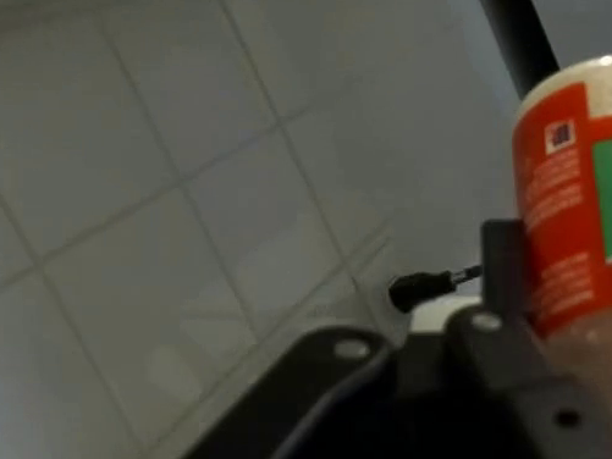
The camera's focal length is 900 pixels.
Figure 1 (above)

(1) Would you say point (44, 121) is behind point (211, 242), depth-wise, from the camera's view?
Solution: no
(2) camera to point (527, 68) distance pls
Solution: ~107.5 centimetres
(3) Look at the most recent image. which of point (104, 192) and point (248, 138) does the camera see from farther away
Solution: point (248, 138)
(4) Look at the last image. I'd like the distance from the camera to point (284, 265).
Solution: ~63.1 centimetres
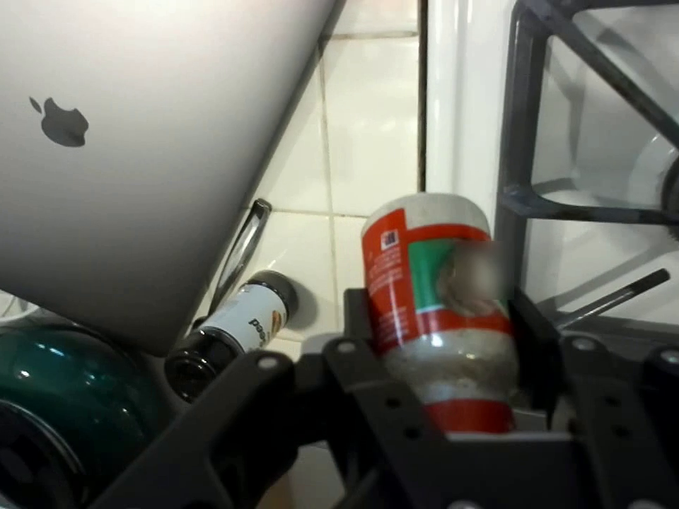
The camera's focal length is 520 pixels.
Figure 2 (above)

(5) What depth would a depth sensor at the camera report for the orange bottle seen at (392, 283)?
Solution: ~15.3 centimetres
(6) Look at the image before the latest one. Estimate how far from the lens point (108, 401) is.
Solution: ~49.6 centimetres
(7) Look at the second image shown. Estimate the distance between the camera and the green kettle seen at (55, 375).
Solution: ~44.3 centimetres
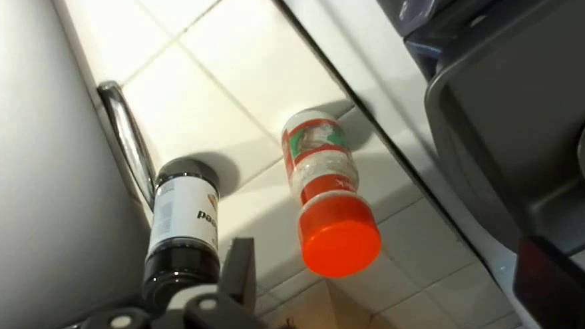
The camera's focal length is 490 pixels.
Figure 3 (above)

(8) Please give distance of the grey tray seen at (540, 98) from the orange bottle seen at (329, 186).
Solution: ~18.0 centimetres
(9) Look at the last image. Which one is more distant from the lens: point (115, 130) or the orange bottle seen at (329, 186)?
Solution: point (115, 130)
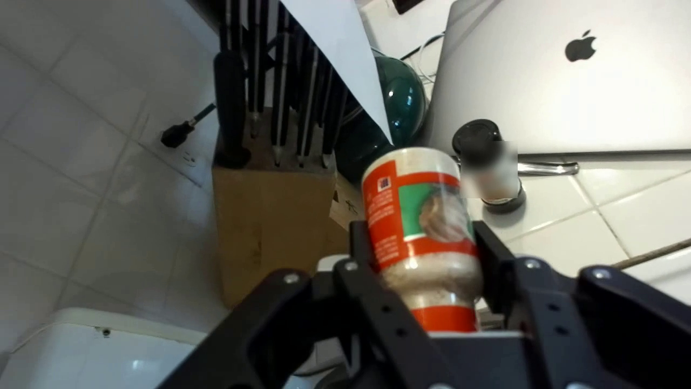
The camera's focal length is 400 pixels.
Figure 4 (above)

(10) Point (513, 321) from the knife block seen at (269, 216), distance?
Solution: ~35.0 centimetres
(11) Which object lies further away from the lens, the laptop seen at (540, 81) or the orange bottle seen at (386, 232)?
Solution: the laptop
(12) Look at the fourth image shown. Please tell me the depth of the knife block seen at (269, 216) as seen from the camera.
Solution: ~43.5 centimetres
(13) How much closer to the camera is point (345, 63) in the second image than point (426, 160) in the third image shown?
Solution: 7.7 centimetres
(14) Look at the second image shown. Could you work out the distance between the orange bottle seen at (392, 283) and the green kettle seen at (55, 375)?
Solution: ~39.9 centimetres
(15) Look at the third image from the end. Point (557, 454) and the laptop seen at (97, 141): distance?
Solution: ~34.4 centimetres
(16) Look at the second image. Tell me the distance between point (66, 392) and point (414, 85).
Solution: ~37.7 centimetres
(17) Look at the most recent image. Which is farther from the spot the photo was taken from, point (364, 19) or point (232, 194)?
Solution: point (364, 19)
